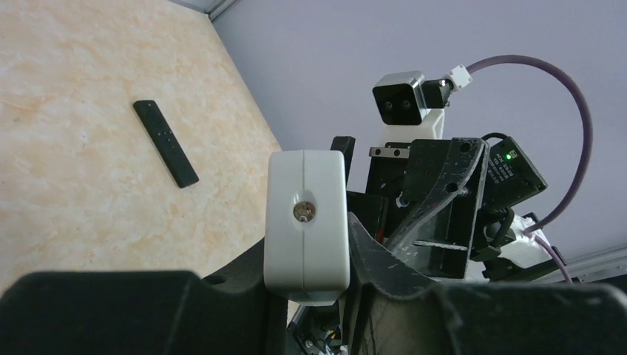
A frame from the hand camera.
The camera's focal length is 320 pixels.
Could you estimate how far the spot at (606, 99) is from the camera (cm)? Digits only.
67.5
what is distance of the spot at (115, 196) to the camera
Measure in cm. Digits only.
40.2
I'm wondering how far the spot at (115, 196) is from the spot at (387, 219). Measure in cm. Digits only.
34.1
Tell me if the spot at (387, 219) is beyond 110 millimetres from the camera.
Yes.
